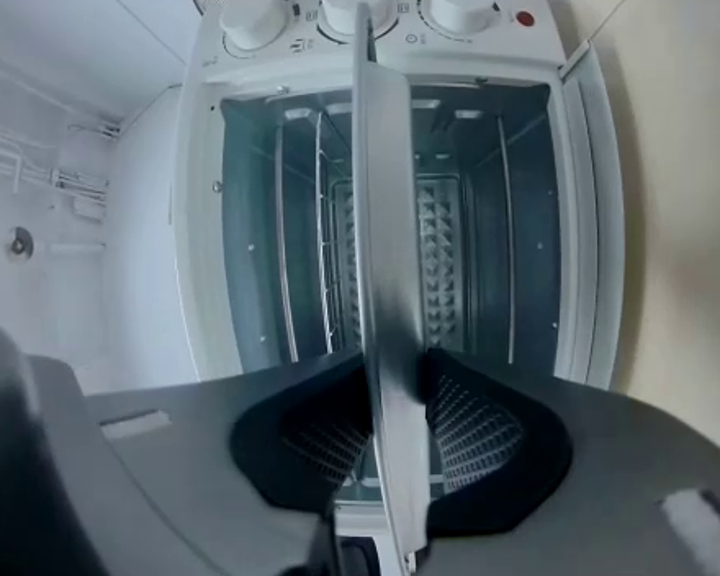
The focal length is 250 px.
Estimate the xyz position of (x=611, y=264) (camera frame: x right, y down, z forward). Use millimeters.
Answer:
(123, -5, 85)

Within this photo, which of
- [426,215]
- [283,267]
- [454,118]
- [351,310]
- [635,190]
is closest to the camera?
[635,190]

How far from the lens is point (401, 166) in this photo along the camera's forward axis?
3.18 inches

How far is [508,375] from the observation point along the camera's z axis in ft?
0.219

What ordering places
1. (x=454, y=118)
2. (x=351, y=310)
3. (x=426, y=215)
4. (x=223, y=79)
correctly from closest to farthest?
(x=223, y=79) < (x=454, y=118) < (x=426, y=215) < (x=351, y=310)

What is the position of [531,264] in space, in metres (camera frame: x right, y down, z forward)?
(0.131, -0.014, 0.164)

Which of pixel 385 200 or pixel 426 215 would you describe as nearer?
pixel 385 200

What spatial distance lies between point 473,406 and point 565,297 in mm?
106

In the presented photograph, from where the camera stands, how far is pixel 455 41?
0.086 metres

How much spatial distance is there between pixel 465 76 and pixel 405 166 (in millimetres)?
89

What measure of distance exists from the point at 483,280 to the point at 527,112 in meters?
0.225

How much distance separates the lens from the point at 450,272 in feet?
1.170

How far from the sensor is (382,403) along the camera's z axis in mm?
89

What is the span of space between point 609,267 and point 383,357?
0.389ft

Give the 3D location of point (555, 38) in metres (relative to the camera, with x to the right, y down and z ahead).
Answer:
(0.114, -0.147, 0.071)

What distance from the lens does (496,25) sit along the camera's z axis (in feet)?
0.252

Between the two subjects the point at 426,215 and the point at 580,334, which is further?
the point at 426,215

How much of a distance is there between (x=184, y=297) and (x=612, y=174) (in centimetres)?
24.5

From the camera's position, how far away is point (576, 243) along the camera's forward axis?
106 mm

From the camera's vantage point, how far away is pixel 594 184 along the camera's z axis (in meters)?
0.085

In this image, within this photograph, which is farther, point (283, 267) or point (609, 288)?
point (283, 267)

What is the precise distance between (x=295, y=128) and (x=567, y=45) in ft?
0.720

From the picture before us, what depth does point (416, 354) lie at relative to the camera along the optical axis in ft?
0.294
